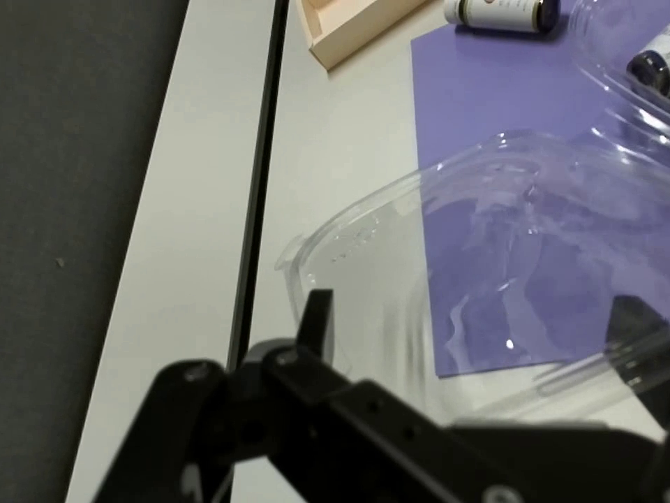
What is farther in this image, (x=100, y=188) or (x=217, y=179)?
(x=100, y=188)

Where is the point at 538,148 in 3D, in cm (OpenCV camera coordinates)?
(11.8, -6.0, 28.8)

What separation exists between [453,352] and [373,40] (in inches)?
10.74

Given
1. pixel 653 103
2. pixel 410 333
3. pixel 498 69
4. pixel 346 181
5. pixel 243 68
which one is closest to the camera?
pixel 653 103

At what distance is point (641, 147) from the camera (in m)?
0.25

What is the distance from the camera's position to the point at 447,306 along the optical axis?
11.21 inches

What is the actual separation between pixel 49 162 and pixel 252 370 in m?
0.47

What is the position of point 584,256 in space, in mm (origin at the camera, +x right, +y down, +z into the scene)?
(126, 3, 250)

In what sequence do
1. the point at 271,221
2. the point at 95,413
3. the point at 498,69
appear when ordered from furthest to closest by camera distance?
the point at 95,413 > the point at 271,221 > the point at 498,69

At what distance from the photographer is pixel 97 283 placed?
1.676 feet

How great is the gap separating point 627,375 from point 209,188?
396 millimetres

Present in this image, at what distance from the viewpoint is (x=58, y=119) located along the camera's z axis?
51.5cm

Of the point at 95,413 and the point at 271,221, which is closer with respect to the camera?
the point at 271,221

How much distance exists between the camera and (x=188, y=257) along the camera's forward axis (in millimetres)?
447

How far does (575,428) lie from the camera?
9.4cm

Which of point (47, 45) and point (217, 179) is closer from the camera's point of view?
point (217, 179)

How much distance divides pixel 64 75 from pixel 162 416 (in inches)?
20.98

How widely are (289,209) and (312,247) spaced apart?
49 millimetres

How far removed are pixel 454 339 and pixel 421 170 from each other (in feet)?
0.39

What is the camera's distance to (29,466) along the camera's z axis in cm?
43.1

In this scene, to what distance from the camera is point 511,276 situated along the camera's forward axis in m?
0.27

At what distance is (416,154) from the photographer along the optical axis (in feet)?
1.12

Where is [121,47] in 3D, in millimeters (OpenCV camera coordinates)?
(-236, -228, 595)
